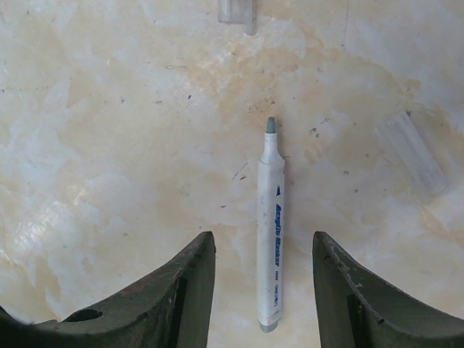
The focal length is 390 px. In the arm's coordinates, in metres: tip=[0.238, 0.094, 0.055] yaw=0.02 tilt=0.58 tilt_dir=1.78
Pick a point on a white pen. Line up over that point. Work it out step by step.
White pen: at (270, 212)
Spot straight below the gripper: (275, 207)
Error right in the image ~ -0.002 m
Error up in the image ~ -0.002 m
Image right, in the arm's axes = (cos(yaw), sin(yaw)) = (cos(0.02), sin(0.02)) = (1.000, 0.020)
Image up, in the arm's axes = (-sin(yaw), cos(yaw)) = (-0.020, 1.000)
Move = error right * image right + error up * image up = -0.002 * (1.000, 0.020) + (-0.002) * (-0.020, 1.000) = (-0.002, -0.002) m
Target = tip + move = (0.238, 0.094) + (-0.002, -0.002) = (0.236, 0.092) m
Length of the move = sqrt((-0.002)**2 + (-0.002)**2) = 0.003 m
Lined up before moving (within 0.02 m)? 0.003 < 0.02, so yes
